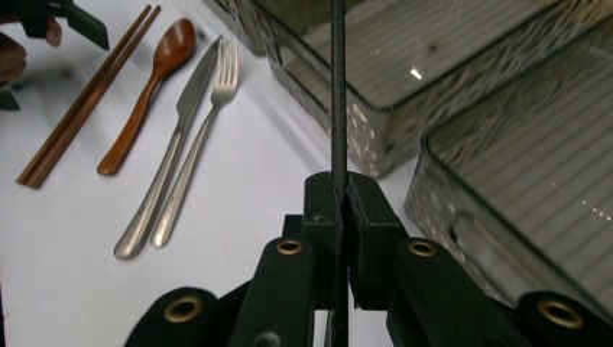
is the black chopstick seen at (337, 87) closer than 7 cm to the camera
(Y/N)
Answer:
N
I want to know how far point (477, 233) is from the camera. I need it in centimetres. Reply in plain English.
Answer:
The z-distance from the camera to point (477, 233) is 14.1 cm.
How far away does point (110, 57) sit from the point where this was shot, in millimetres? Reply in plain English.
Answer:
Point (110, 57) sits 338 mm from the camera.
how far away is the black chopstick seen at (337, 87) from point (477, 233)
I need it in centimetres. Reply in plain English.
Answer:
The real-world distance between point (477, 233) and the black chopstick seen at (337, 87) is approximately 9.5 cm.
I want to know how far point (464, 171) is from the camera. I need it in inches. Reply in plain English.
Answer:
In this image, the depth of point (464, 171) is roughly 8.5 in.
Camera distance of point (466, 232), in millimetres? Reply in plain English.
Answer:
The z-distance from the camera to point (466, 232) is 150 mm.
